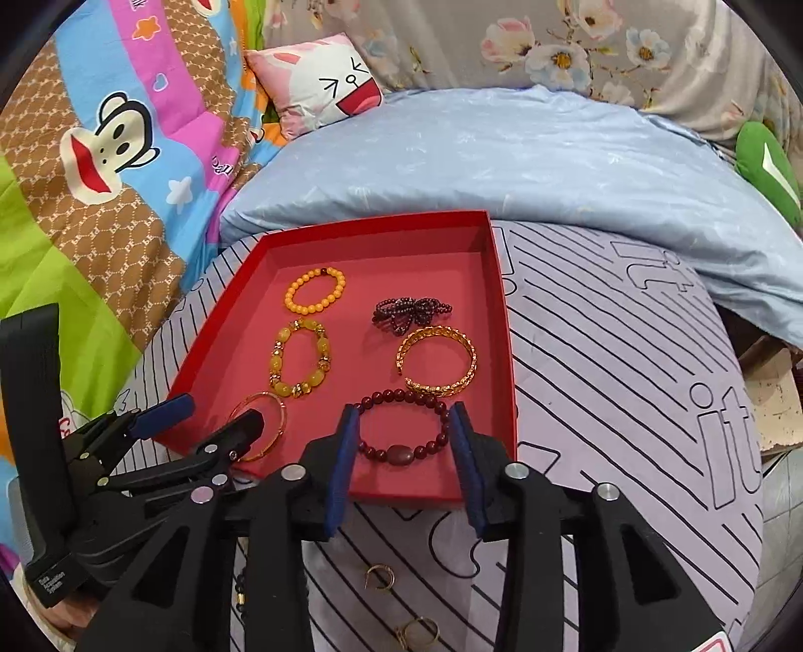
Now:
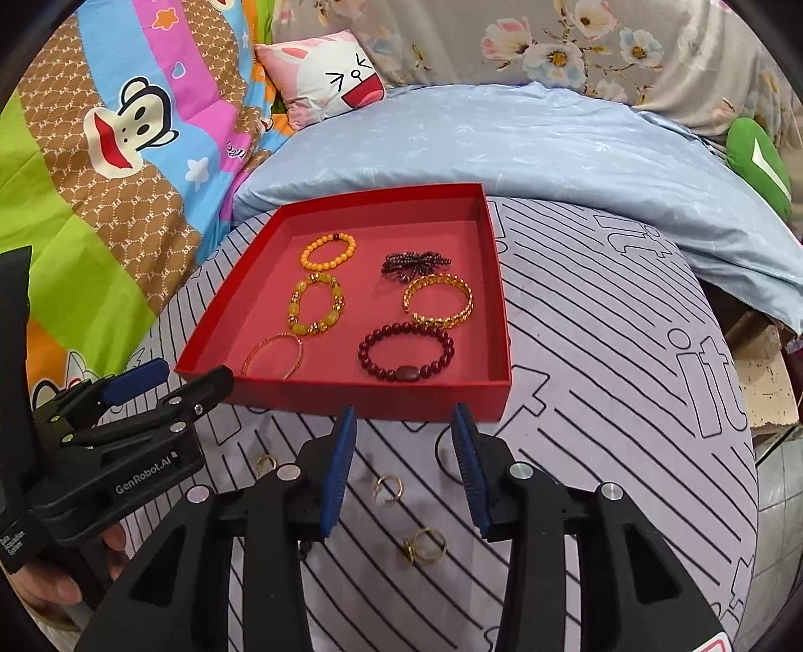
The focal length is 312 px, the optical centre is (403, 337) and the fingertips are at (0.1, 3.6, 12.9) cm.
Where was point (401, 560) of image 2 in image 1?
[393, 643]
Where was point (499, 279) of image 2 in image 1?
[506, 329]
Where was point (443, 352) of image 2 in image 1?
[440, 428]
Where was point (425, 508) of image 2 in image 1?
[417, 598]
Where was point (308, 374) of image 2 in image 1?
[291, 446]
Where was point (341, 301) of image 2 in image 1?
[326, 357]
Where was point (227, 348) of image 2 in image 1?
[209, 403]
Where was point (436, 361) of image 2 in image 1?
[433, 441]
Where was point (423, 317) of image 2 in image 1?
[419, 384]
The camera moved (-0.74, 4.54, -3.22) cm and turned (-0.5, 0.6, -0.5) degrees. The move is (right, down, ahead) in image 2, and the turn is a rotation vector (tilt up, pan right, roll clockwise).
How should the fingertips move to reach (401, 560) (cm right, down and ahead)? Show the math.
In image 1: (393, 643)
Lens distortion: too large to triangulate
Depth by eye ≈ 14.6 cm
Right of the camera ≈ -0.1 cm
Down from the camera ≈ 12.8 cm
From the fingertips = (right, down, depth) - fingertips = (-0.1, 12.8, 14.6) - (0.1, 3.6, 12.9) = (-0.2, 9.2, 1.7) cm
If I closed now, would that point be between the fingertips? no
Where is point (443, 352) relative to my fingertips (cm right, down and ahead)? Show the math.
In image 1: (440, 428)
Lens distortion: small
Without the rotation = (440, 428) rotated by (0.5, -0.6, 0.5) degrees = (436, 425)
Disparity in y = 425 - 352 = 73 px
Pixels from centre = 425 - 337 = 88 px
Depth = (focal length * move down - pixels from centre * move ahead) / disparity = (312 * 4.54 - 88 * (-3.22)) / 73 = (1416.48 - (-283.36)) / 73 = 1699.84 / 73 = 23.3 cm
Right of the camera = (x - centre x) * depth / focal length = (443 - 403) * 23.3 / 312 = 3.0 cm
Down from the camera = (y - centre y) * depth / focal length = (352 - 337) * 23.3 / 312 = 1.1 cm
From the fingertips = (right, down, depth) - fingertips = (3.0, 1.1, 23.3) - (0.1, 3.6, 12.9) = (2.9, -2.5, 10.4) cm
If I closed now, would that point be between the fingertips? no
